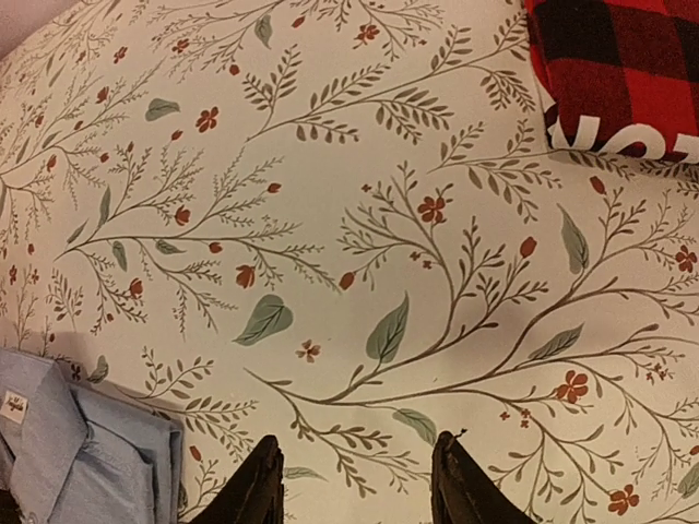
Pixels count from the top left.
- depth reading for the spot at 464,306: 15.9 cm
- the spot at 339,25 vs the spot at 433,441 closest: the spot at 433,441
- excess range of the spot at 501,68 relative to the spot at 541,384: 2.3 cm
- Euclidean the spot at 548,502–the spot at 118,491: 24.0 cm
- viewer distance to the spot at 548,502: 13.5 cm
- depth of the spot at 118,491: 16.5 cm
